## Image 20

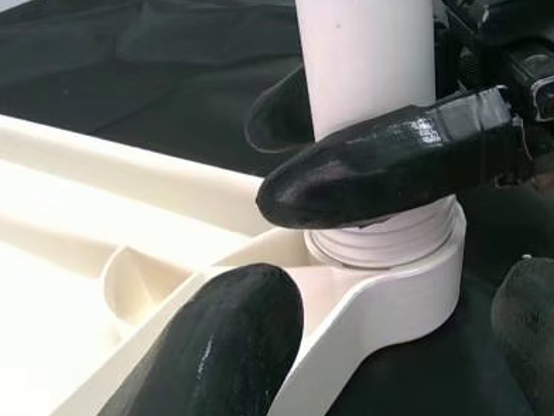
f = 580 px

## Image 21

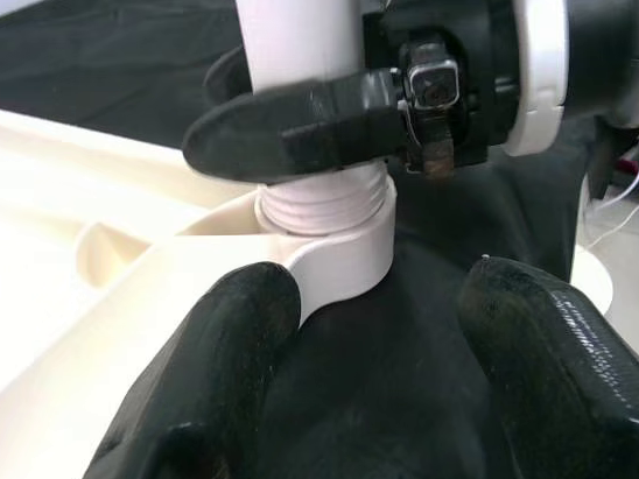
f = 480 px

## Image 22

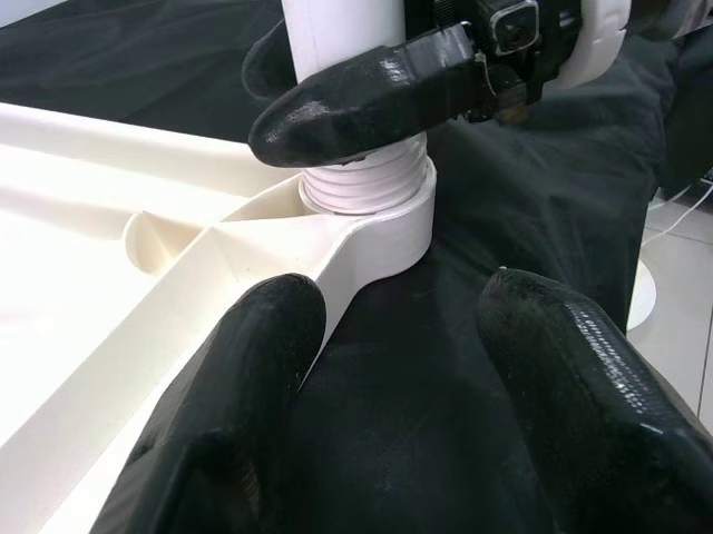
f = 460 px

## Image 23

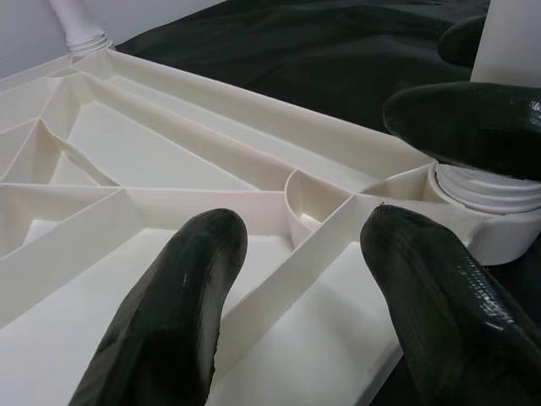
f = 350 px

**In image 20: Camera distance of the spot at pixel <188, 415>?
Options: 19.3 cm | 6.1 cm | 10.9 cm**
6.1 cm

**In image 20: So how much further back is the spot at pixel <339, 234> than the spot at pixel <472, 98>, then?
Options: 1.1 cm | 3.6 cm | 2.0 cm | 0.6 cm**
3.6 cm

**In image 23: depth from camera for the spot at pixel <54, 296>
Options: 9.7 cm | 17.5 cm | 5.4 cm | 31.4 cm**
17.5 cm

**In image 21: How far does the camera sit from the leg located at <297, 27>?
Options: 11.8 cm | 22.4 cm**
11.8 cm

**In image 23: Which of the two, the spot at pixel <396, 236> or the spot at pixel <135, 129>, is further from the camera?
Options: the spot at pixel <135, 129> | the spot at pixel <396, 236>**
the spot at pixel <135, 129>

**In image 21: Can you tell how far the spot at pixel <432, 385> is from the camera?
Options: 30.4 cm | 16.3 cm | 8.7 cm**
16.3 cm

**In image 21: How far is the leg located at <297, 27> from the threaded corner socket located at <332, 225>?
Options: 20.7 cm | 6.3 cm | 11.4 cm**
6.3 cm

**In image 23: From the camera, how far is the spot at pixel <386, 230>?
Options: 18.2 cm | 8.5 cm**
8.5 cm

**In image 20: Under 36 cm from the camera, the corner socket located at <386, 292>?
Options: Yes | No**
Yes

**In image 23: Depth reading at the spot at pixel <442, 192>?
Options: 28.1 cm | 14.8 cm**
14.8 cm

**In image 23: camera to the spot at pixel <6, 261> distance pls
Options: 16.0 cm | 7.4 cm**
16.0 cm

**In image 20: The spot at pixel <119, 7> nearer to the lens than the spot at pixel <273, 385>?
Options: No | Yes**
No

